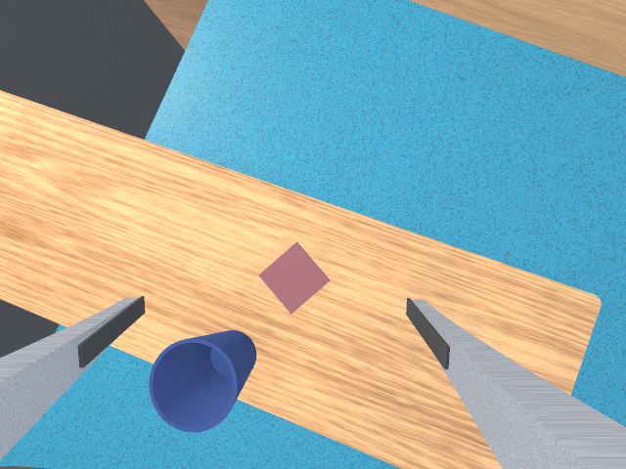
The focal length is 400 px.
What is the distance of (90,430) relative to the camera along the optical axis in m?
0.423

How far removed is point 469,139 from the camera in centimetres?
40.0

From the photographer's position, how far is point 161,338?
1.375ft

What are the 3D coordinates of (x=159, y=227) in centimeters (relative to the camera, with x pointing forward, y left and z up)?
(42.7, 16.4, 0.8)

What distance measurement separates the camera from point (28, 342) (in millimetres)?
846

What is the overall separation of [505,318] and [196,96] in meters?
0.392

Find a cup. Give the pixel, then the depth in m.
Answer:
(201, 379), 0.377 m

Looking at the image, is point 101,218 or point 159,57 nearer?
point 101,218

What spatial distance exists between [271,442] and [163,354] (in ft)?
0.537

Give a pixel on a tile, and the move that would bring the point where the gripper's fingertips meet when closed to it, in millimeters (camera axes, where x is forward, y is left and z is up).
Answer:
(293, 277), offset (250, 5, -17)

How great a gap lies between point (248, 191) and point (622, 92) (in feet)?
1.251

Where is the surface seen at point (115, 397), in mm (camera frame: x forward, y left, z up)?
(423, 209, -173)

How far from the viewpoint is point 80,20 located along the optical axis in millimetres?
642

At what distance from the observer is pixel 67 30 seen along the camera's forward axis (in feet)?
2.064

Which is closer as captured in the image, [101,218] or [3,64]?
[101,218]

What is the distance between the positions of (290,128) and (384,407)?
11.76 inches

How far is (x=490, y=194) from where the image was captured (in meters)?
0.394

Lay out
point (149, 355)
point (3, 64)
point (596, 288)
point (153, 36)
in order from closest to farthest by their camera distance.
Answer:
point (596, 288)
point (149, 355)
point (3, 64)
point (153, 36)

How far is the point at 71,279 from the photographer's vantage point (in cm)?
43.4
